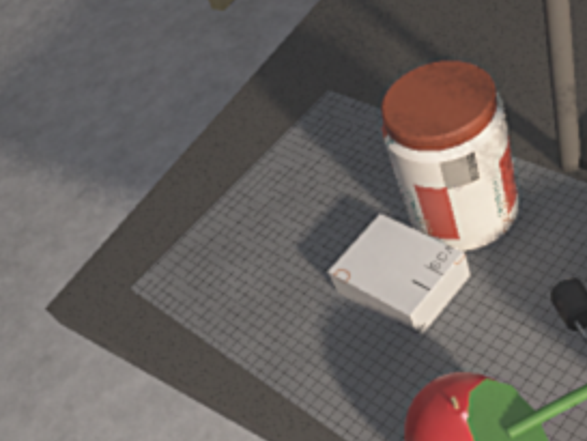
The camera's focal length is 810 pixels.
Operator: How far is the box at column 401, row 274 from where the picture was taken?
a) 60.9 cm
b) 9.5 cm
c) 17.6 cm
d) 32.8 cm
Robot: a) 60.9 cm
Operator: Which is farther out, the plug at column 575, row 306 or the point at column 420, row 224?
a) the plug at column 575, row 306
b) the point at column 420, row 224
Robot: b) the point at column 420, row 224
Operator: Are the camera and the point at column 405, row 158 separated by more than 90 cm?
a) No
b) Yes
Robot: a) No
Operator: how far apart the box at column 401, row 274 and the jar at column 452, row 153
a) 10.3 cm
b) 19.4 cm
c) 36.5 cm
d) 5.4 cm
Robot: a) 10.3 cm
Operator: What is the distance between the camera and the jar at column 452, row 153?
a) 21.6 cm
b) 56.2 cm
c) 34.9 cm
d) 13.4 cm
Robot: b) 56.2 cm
Operator: Could you work out the distance between the plug at column 575, row 306 and the point at column 390, row 308?
a) 2.4 cm
b) 13.1 cm
c) 7.5 cm
d) 4.3 cm
Robot: b) 13.1 cm
Operator: What is the distance between the camera and the point at column 366, row 198?
a) 34.5 cm
b) 147.3 cm
c) 71.3 cm
d) 16.7 cm
Robot: c) 71.3 cm
Operator: Estimate depth: the point at column 385, row 276.
a) 105.9 cm
b) 61.2 cm
c) 35.4 cm
Robot: b) 61.2 cm
